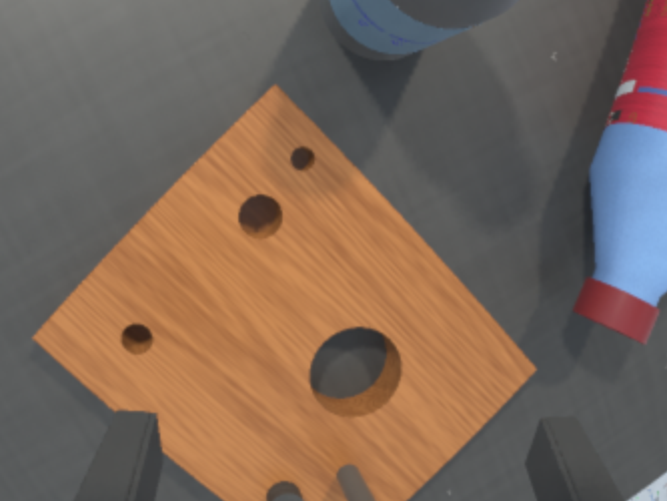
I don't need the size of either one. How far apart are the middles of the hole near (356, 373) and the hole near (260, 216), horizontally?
0.060 metres.
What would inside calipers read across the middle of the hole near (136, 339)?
0.010 metres.
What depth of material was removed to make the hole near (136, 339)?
0.015 metres.
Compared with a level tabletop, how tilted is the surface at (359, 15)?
90°.
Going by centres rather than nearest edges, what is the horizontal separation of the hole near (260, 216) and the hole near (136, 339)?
0.054 metres.
